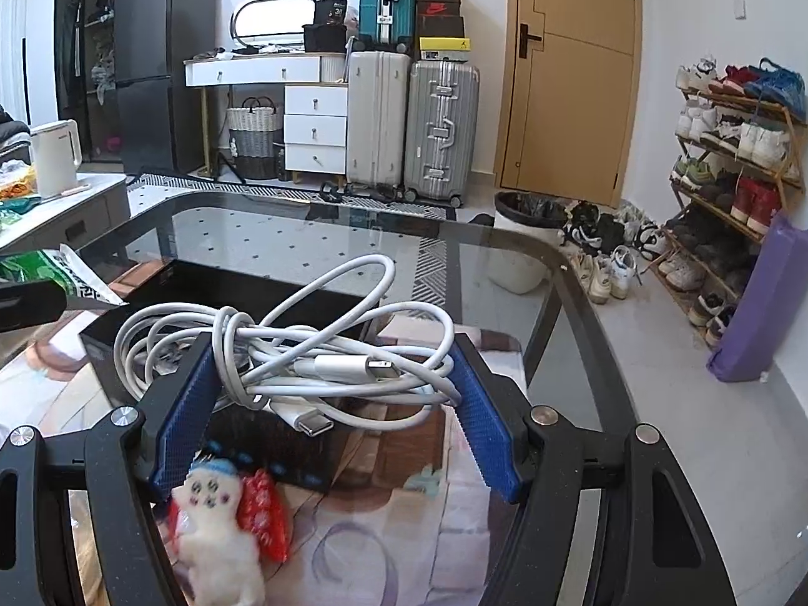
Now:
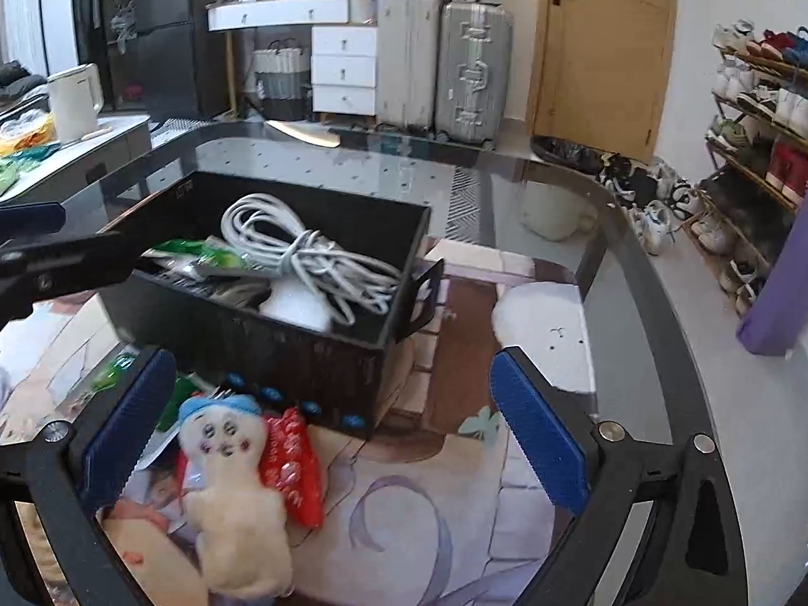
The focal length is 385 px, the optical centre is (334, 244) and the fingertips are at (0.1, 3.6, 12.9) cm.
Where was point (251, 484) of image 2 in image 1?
[231, 528]
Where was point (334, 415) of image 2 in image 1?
[297, 475]
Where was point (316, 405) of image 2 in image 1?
[281, 467]
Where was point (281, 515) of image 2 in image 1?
[255, 552]
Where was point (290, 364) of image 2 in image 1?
[258, 436]
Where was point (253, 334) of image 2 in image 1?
[229, 410]
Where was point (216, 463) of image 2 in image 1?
[203, 513]
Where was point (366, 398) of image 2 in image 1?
[321, 463]
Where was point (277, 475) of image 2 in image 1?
[251, 521]
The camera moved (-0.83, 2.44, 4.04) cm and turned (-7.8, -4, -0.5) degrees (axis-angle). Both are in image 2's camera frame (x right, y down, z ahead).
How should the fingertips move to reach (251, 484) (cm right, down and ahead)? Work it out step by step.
Match in image 1: (231, 528)
Lens distortion: too large to triangulate
Depth by eye ≈ 12.1 cm
Right of the camera ≈ -3.1 cm
Down from the camera ≈ 9.0 cm
From the fingertips = (right, down, depth) - fingertips = (-3.1, 9.0, 12.1) - (0.1, 3.6, 12.9) = (-3.2, 5.4, -0.8) cm
Would the fingertips close on that exact spot? no
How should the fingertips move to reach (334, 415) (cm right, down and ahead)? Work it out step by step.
Match in image 1: (297, 475)
Lens distortion: too large to triangulate
Depth by eye ≈ 17.1 cm
Right of the camera ≈ 0.0 cm
Down from the camera ≈ 8.2 cm
From the fingertips = (right, down, depth) - fingertips = (0.0, 8.2, 17.1) - (0.1, 3.6, 12.9) = (-0.1, 4.6, 4.2) cm
Would the fingertips close on that exact spot? no
